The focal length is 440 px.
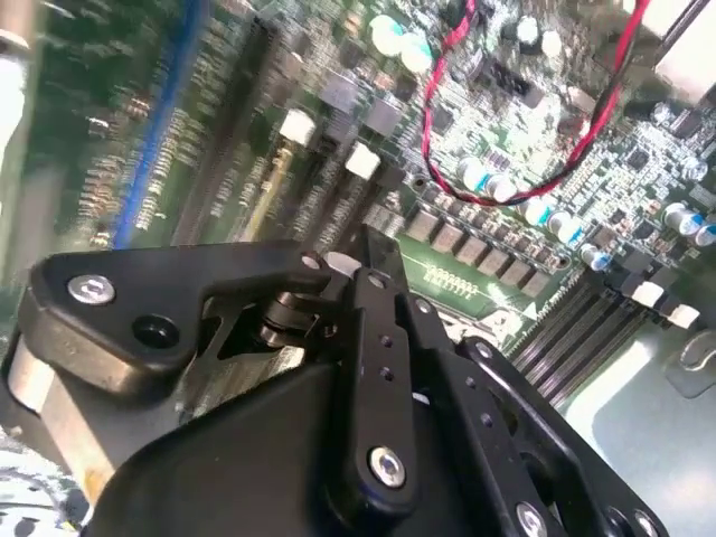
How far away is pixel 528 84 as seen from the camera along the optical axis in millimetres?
125

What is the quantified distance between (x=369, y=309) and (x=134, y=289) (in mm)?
48

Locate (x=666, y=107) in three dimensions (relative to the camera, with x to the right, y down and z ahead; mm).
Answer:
(91, -47, 129)

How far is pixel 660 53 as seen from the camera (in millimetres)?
107

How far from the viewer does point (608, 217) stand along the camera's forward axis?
0.16 m

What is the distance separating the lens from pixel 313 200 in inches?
5.90

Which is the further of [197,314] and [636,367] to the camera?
[636,367]

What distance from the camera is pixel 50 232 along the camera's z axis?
0.09 metres

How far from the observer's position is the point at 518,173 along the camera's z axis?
149 millimetres

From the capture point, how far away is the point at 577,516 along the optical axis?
0.268ft

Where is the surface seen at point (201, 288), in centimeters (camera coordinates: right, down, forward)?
(-2.8, 0.4, 8.0)

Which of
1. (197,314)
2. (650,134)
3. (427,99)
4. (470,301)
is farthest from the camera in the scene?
(470,301)

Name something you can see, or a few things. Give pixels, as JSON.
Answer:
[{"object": "red-and-black wire", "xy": [584, 145]}]

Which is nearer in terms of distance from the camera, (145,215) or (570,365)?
(145,215)

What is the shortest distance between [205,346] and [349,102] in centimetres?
8.1

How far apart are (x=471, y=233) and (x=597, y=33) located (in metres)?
0.07

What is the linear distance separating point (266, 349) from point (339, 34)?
0.09 m

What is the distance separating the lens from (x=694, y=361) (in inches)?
6.65
